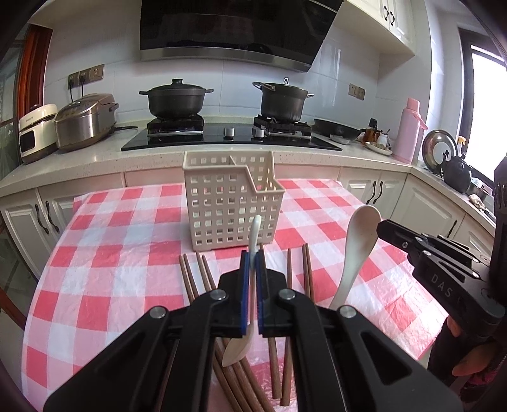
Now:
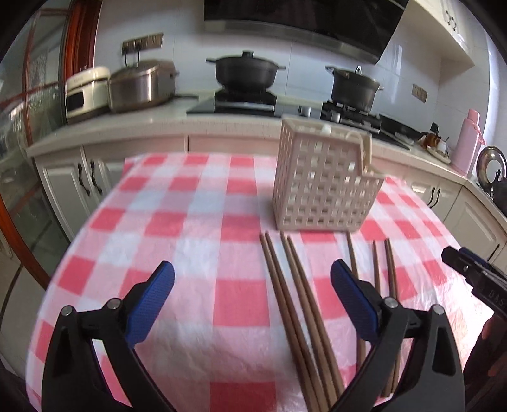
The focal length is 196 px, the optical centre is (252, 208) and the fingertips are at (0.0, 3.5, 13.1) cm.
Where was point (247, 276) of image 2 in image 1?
[168, 292]
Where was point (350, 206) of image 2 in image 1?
[255, 221]
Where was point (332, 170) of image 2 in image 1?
[226, 195]
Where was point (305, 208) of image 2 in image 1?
[211, 230]
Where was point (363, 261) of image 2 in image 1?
[276, 269]
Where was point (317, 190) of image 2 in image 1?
[217, 214]
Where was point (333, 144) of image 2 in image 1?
[221, 173]
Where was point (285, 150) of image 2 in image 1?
[185, 183]
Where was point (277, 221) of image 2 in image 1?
[193, 243]
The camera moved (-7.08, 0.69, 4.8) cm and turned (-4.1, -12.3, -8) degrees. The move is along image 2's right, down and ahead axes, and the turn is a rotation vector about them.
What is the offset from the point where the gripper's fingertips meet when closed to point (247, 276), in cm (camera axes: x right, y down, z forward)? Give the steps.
Same point in image 1: (168, 292)
Lens distortion: too large to triangulate
Estimated depth ≈ 21.4 cm
Right of the camera ≈ -0.6 cm
Down from the camera ≈ 7.7 cm
Offset = (right, down, depth) − fingertips = (-0.6, 7.7, 21.4) − (0.0, 3.5, 13.1) = (-0.6, 4.2, 8.3) cm
Would closing now pinch that exact spot? no
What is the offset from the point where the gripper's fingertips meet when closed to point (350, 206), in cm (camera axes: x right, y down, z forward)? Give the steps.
Same point in image 1: (255, 221)
Lens distortion: too large to triangulate
Estimated depth ≈ 25.2 cm
Right of the camera ≈ 13.9 cm
Down from the camera ≈ -0.4 cm
Offset = (right, down, depth) − fingertips = (13.9, -0.4, 25.2) − (0.0, 3.5, 13.1) = (13.9, -3.9, 12.1) cm
Would closing now pinch that exact spot? no
